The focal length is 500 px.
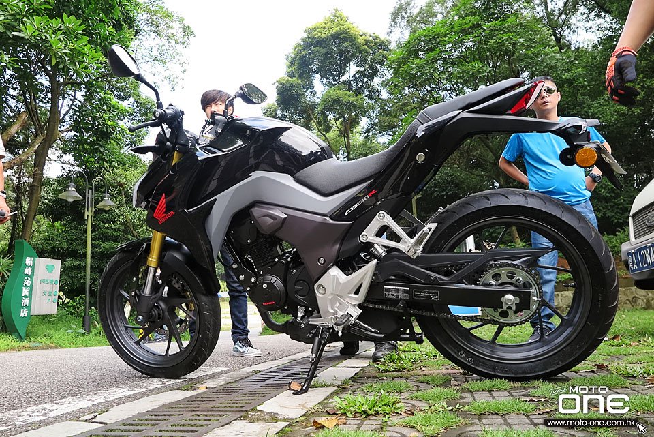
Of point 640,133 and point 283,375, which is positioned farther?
point 640,133

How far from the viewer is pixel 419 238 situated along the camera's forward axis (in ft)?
8.10

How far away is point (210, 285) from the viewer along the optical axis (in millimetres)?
3178

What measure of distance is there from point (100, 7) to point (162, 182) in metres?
9.87

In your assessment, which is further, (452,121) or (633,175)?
(633,175)

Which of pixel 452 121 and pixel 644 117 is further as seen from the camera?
pixel 644 117

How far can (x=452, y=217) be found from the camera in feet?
8.23

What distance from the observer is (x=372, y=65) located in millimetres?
31344

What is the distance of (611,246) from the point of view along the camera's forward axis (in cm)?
1389

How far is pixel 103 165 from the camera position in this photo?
12.7 m

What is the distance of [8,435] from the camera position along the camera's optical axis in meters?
2.02

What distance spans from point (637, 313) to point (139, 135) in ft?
57.9

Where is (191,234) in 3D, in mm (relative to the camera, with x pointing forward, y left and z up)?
(3000, 818, -99)

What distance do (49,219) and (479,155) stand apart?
56.1 ft

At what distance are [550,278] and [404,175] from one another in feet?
5.11

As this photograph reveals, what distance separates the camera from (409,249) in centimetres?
247

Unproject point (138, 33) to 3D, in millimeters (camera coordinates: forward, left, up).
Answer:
(15266, 5801, 5686)

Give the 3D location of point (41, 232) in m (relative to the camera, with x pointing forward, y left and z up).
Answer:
(20.23, 11.64, -0.56)

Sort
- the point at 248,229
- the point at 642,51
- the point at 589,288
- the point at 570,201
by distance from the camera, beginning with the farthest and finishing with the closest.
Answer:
the point at 642,51, the point at 570,201, the point at 248,229, the point at 589,288

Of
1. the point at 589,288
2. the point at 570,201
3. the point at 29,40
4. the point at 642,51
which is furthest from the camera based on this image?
the point at 642,51

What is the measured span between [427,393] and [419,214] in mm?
20814

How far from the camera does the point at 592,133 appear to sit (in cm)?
330

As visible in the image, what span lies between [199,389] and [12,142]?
17.1 metres
